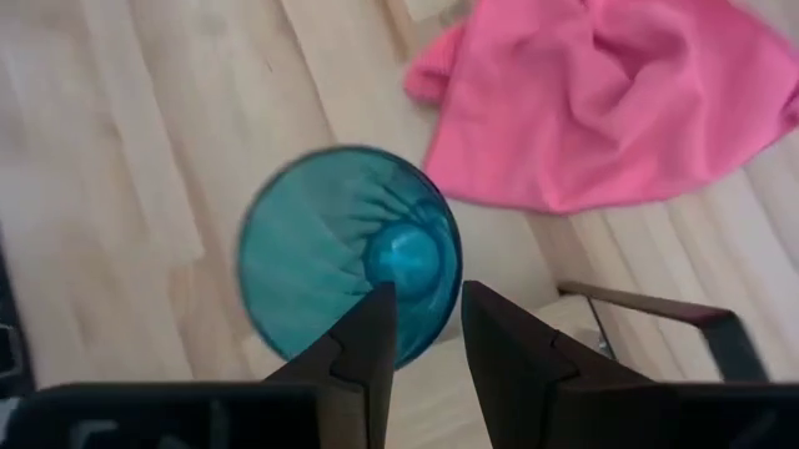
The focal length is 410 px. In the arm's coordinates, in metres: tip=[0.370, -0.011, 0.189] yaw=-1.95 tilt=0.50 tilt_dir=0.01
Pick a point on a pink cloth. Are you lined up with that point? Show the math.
Pink cloth: at (614, 99)
Where the gripper would land: (464, 280)
Gap right in the image ≈ 0.101 m
Gap up in the image ≈ 0.120 m
Image right, in the arm's axes = (cos(yaw), sin(yaw)) = (cos(-1.95), sin(-1.95)) = (-0.370, -0.929)
Image up, in the arm's axes = (-sin(yaw), cos(yaw)) = (0.929, -0.370)
Move = gap right × image right + gap up × image up = 0.101 × (-0.370, -0.929) + 0.120 × (0.929, -0.370) = (0.074, -0.138) m
New position = tip + move = (0.370, -0.011) + (0.074, -0.138) = (0.444, -0.149) m
Distance to move = √(0.074² + (-0.138)²) = 0.157 m
Lined up (within 0.02 m)? 0.157 ≥ 0.02, so no
